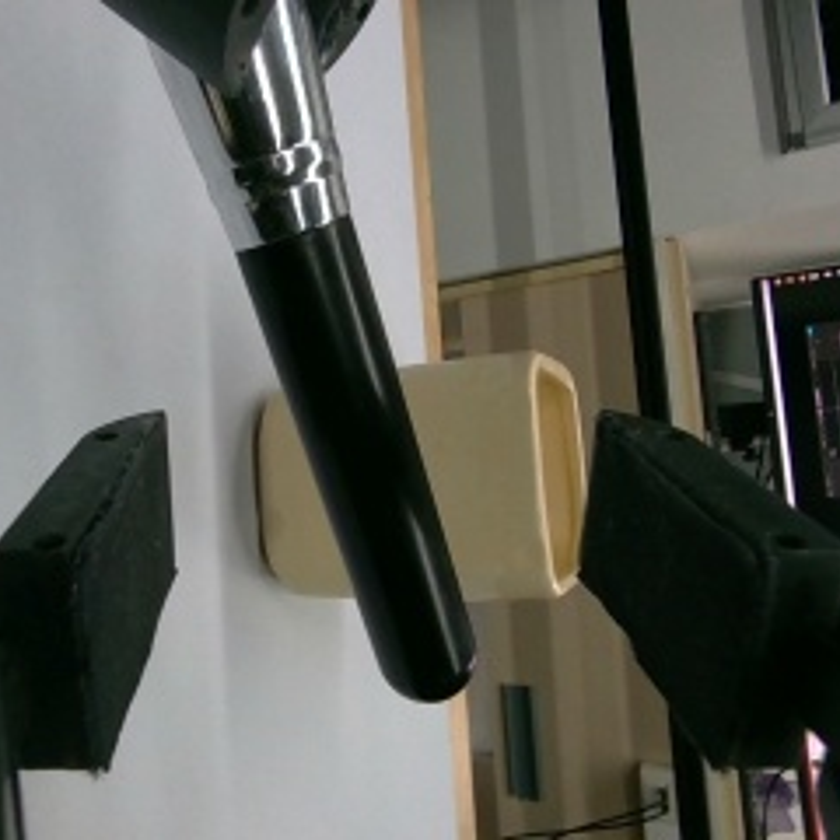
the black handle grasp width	0.6 inches.
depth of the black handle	3.9 inches.
